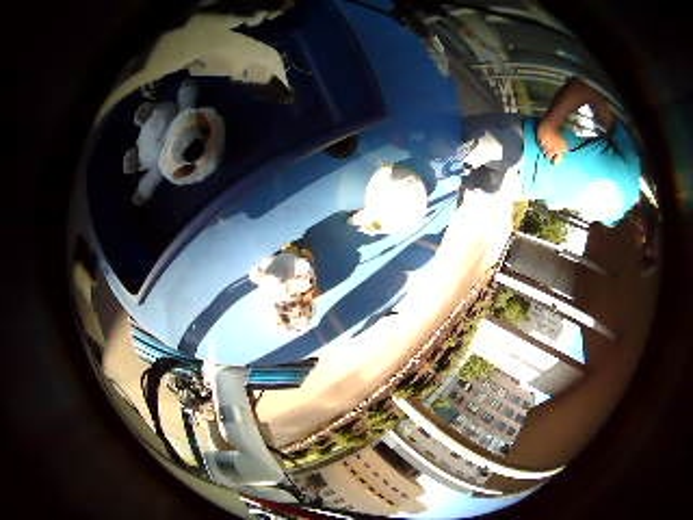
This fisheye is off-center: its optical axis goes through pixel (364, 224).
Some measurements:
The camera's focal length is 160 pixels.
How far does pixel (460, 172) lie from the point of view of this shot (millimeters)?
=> 533 millimeters or so.
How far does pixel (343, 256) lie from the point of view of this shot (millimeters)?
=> 339 millimeters or so.
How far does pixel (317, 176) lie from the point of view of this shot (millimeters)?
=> 250 millimeters or so.
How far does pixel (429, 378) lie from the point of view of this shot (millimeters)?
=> 4072 millimeters or so.
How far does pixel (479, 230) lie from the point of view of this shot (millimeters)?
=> 3201 millimeters or so.
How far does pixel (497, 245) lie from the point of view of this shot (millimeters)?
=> 4710 millimeters or so.
